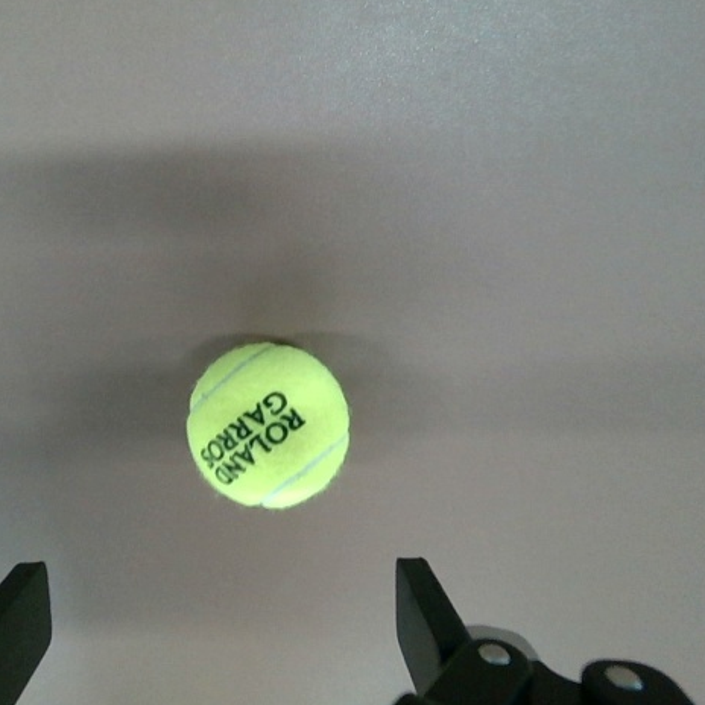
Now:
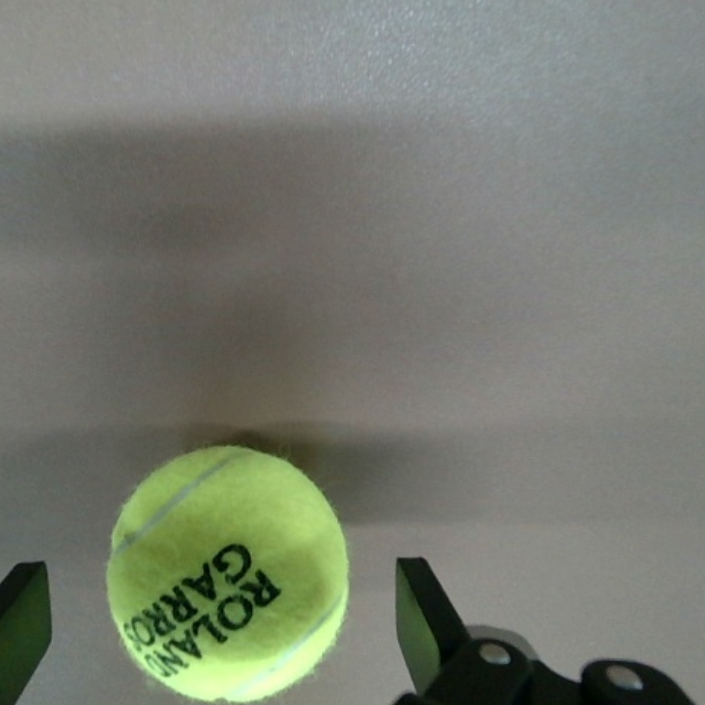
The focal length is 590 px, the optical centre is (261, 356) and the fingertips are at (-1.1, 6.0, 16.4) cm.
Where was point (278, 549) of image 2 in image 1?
[304, 399]
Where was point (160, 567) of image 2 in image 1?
[227, 407]
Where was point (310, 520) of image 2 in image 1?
[324, 386]
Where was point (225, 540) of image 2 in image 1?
[270, 390]
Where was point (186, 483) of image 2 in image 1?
[242, 360]
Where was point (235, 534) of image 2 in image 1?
[276, 387]
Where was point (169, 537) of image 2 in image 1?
[232, 390]
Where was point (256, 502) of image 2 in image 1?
[289, 370]
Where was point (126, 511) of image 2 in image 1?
[201, 381]
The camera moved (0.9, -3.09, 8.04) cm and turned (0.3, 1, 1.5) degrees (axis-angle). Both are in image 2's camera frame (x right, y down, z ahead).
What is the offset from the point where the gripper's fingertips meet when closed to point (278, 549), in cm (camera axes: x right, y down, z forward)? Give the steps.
Match in image 1: (304, 399)
Lens distortion: small
With the camera's turn undone = (304, 399) rotated by (-0.3, -1, -1.5) degrees = (295, 401)
Parallax in y = 401 − 549 = -148 px
Pixels from centre = 401 − 356 = 45 px
Depth = (focal length × move down − pixels from centre × move ahead) / parallax = (590 × (-3.09) − 45 × 8.04) / (-148) = (-1823.1 − 361.8) / (-148) = -2184.9 / (-148) = 14.8 cm
Right of the camera = (x − centre x) × depth / focal length = (278 − 261) × 14.8 / 590 = 0.4 cm
Down from the camera = (y − centre y) × depth / focal length = (549 − 356) × 14.8 / 590 = 4.8 cm
From the fingertips = (right, down, depth) − fingertips = (0.4, 4.8, 14.8) − (-1.1, 6.0, 16.4) = (1.5, -1.2, -1.6) cm
Is that point where the fingertips would close? maybe
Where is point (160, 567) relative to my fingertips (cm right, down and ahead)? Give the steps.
Match in image 1: (227, 407)
Lens distortion: small
With the camera's turn undone = (227, 407) rotated by (-0.3, -1, -1.5) degrees = (218, 411)
Parallax in y = 411 − 567 = -156 px
Pixels from centre = 411 − 356 = 55 px
Depth = (focal length × move down − pixels from centre × move ahead) / parallax = (590 × (-3.09) − 55 × 8.04) / (-156) = (-1823.1 − 442.2) / (-156) = -2265.3 / (-156) = 14.5 cm
Right of the camera = (x − centre x) × depth / focal length = (160 − 261) × 14.5 / 590 = -2.5 cm
Down from the camera = (y − centre y) × depth / focal length = (567 − 356) × 14.5 / 590 = 5.2 cm
From the fingertips = (right, down, depth) − fingertips = (-2.5, 5.2, 14.5) − (-1.1, 6.0, 16.4) = (-1.4, -0.8, -1.9) cm
Is that point where the fingertips would close? yes
